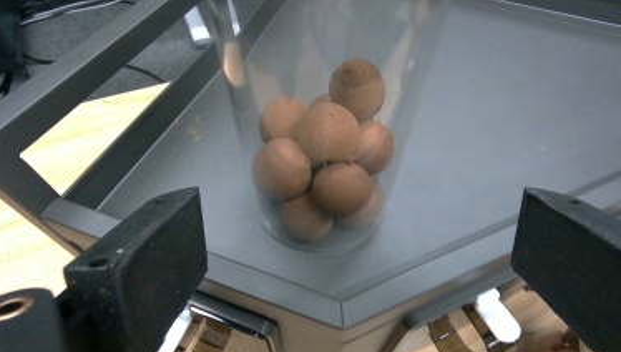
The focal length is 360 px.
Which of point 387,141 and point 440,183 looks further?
point 440,183

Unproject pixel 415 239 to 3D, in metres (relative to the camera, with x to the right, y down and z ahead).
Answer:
(0.045, 0.027, 0.153)

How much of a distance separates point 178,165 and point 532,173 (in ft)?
0.57

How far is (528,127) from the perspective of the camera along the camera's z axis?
187 mm

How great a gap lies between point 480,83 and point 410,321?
14.5 centimetres

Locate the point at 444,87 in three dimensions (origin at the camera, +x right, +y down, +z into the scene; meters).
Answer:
(0.078, -0.052, 0.207)

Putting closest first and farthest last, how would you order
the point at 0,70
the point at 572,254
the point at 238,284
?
the point at 572,254
the point at 238,284
the point at 0,70

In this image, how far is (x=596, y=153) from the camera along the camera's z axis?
0.17 metres

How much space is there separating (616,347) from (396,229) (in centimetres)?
9.3

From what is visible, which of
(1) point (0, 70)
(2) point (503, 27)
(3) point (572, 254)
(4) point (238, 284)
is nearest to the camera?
(3) point (572, 254)

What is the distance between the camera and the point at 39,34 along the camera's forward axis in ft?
6.14

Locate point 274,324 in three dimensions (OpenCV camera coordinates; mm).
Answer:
(-14, 57, 137)

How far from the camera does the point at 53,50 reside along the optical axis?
1.80 meters

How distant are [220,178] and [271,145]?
2.68 inches

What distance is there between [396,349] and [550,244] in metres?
0.11

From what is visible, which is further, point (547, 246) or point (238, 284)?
point (238, 284)

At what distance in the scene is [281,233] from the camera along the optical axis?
14.7cm

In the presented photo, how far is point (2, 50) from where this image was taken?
1.54 metres

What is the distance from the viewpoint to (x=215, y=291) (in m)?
0.13

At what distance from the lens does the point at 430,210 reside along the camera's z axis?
16.1 cm

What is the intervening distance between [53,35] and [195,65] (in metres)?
2.18

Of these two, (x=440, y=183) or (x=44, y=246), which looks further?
(x=44, y=246)

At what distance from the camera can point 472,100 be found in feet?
0.66
